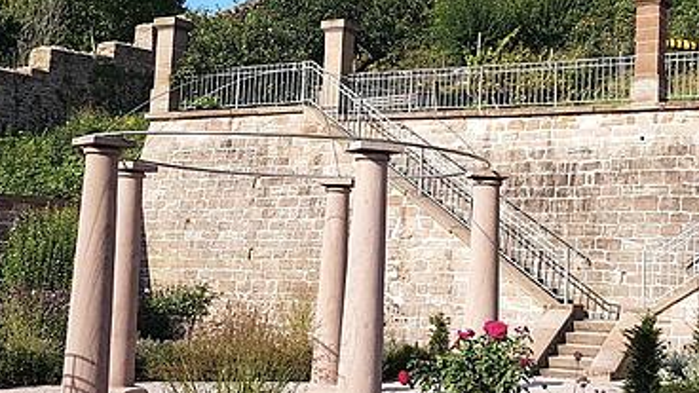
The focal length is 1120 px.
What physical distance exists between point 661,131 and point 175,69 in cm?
950

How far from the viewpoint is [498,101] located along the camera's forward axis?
1970 centimetres

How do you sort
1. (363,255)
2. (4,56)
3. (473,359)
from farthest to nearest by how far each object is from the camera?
(4,56)
(363,255)
(473,359)

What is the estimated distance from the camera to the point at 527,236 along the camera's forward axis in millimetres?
18340

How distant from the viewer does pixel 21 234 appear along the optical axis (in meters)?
18.1

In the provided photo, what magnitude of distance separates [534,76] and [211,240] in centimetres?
649

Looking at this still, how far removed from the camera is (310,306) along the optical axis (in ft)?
60.0

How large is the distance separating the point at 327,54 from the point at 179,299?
5157mm

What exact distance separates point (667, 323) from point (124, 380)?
7.56 metres

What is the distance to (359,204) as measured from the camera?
830cm

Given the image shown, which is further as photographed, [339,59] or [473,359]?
[339,59]

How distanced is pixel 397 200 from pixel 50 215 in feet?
18.2

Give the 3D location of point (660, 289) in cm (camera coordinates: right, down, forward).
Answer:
(468, 141, 1658)

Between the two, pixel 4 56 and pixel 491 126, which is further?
pixel 4 56

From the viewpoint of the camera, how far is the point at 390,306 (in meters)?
18.1

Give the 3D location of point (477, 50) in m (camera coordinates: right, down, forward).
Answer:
(2.67, -3.05, 23.22)

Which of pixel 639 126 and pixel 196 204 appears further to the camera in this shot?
pixel 196 204

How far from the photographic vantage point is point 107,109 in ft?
86.6

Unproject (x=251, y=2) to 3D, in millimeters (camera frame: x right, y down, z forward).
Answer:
(-2809, -5637, 33075)

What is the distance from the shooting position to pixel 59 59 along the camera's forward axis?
2576 centimetres

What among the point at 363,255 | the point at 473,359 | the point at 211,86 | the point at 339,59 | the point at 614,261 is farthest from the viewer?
the point at 211,86

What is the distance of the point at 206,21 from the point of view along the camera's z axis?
95.6 feet

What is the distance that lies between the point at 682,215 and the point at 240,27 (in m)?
14.1
